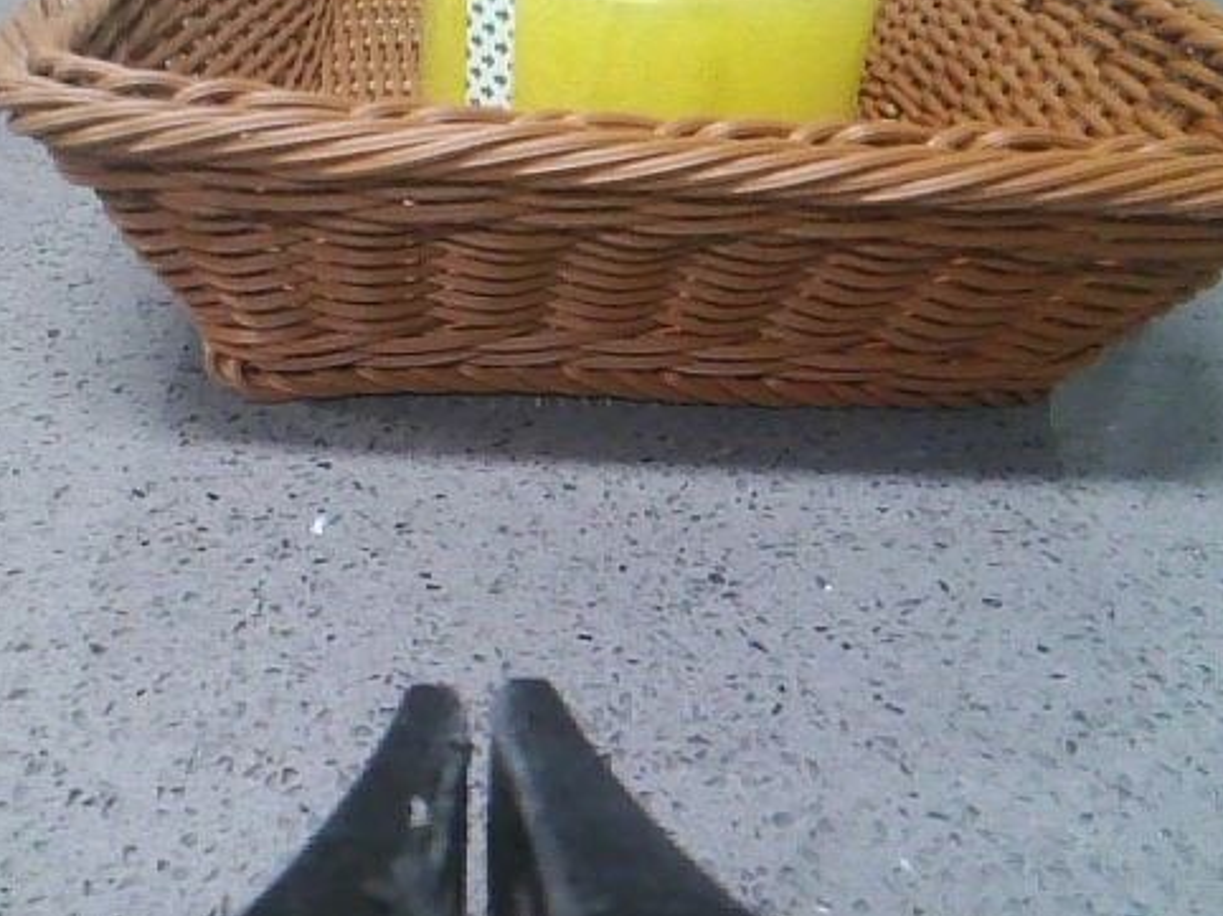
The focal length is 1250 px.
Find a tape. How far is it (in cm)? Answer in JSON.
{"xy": [650, 16], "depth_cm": 26.1}
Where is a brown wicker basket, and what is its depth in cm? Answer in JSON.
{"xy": [678, 252], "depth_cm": 21.3}
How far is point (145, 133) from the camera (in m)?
0.19
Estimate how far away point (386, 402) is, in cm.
25.1
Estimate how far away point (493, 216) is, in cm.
20.1
